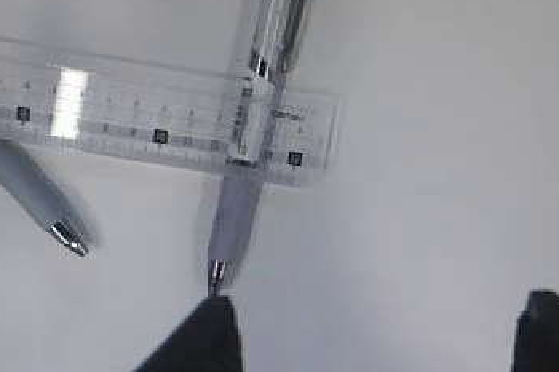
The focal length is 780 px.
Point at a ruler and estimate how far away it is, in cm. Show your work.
Pixel: (51, 98)
Opposite edges: (94, 154), (110, 58)
Apparent size = √((110 − 94)² + (154 − 58)²) = 97 px
Real size ≈ 3.6 cm
Distance = focal length × real size / apparent size = 780 × 3.6 / 97 = 28.9 cm
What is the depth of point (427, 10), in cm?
29.6
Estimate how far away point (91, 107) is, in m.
0.291
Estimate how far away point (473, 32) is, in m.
0.297
